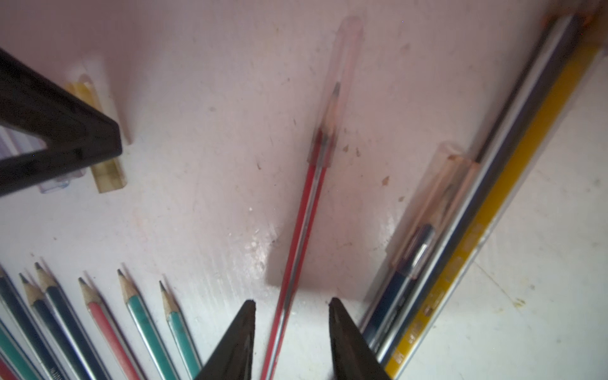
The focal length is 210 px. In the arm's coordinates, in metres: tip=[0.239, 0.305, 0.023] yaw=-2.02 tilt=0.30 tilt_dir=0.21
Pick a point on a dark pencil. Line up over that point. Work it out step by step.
Dark pencil: at (391, 296)
Where the gripper would land: (300, 290)
Offset right in the picture: about 0.042 m
Offset up in the picture: about 0.006 m (as if seen from straight overhead; perspective puts the point's pixel below the landing spot)
Picture right, in the arm's axes = (cos(yaw), sin(yaw)) = (cos(-2.02), sin(-2.02)) = (-0.434, -0.901)
Picture up, in the arm's axes = (-sin(yaw), cos(yaw)) = (0.901, -0.434)
Move = offset right * picture right + offset up * picture up = 0.042 * (-0.434, -0.901) + 0.006 * (0.901, -0.434) = (-0.013, -0.040) m
New position = tip + move = (0.239, 0.305) + (-0.013, -0.040) = (0.226, 0.265) m
Distance to move = sqrt((-0.013)^2 + (-0.040)^2) = 0.042 m
Already lined up (within 0.02 m)? 0.042 >= 0.02, so no
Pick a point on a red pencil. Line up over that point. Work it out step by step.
Red pencil: at (298, 237)
Where the gripper would land: (300, 290)
Offset right in the picture: about -0.001 m
Offset up in the picture: about 0.028 m
Picture right, in the arm's axes = (cos(yaw), sin(yaw)) = (cos(-2.02), sin(-2.02)) = (-0.434, -0.901)
Picture up, in the arm's axes = (-sin(yaw), cos(yaw)) = (0.901, -0.434)
Move = offset right * picture right + offset up * picture up = -0.001 * (-0.434, -0.901) + 0.028 * (0.901, -0.434) = (0.026, -0.011) m
New position = tip + move = (0.239, 0.305) + (0.026, -0.011) = (0.265, 0.294) m
Distance to move = sqrt(0.026^2 + (-0.011)^2) = 0.028 m
Already lined up (within 0.02 m)? 0.028 >= 0.02, so no
